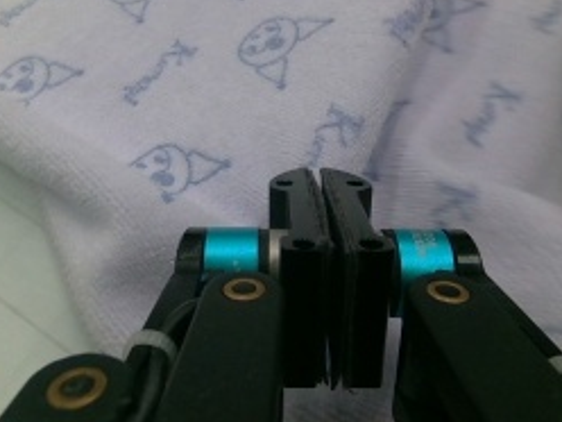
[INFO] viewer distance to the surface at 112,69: 0.144 meters.
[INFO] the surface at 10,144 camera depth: 0.113 meters.
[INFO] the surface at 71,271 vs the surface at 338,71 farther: The surface at 338,71.
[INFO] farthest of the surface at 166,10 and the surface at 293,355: The surface at 166,10.
